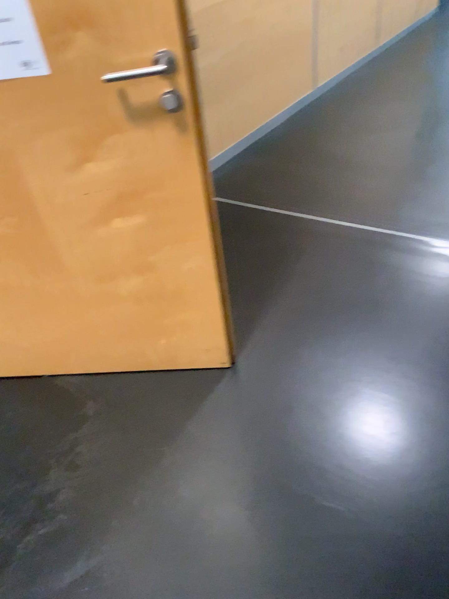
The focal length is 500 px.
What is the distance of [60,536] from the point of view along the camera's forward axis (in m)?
1.38

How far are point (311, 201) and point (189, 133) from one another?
1.51 m

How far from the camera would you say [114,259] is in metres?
1.49

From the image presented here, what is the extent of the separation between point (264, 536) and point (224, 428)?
36 cm

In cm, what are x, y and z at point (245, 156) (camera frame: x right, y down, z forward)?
(14, -87, 317)

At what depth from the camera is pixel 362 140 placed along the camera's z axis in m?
3.28

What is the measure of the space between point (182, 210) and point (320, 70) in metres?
3.38

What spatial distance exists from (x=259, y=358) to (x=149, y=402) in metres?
0.42

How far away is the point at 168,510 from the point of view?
1401 mm

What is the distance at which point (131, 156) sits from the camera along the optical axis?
1.28 m

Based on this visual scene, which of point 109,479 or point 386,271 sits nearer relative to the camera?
point 109,479

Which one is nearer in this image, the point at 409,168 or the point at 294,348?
the point at 294,348

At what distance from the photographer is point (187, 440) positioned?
1575 millimetres

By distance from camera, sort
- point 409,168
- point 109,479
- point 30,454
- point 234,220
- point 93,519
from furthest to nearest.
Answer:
point 409,168, point 234,220, point 30,454, point 109,479, point 93,519

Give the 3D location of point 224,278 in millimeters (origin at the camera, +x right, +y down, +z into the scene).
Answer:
(5, -64, 2156)

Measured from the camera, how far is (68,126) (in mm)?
1228

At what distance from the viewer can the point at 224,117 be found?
2.99 m

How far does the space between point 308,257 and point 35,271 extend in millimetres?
1196

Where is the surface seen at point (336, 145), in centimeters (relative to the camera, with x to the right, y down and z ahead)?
(74, -97, 324)

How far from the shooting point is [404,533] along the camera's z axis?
50.4 inches

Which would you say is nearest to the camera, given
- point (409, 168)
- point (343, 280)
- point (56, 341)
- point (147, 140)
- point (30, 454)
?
point (147, 140)

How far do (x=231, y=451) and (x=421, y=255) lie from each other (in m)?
1.25

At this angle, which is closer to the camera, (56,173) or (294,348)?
(56,173)
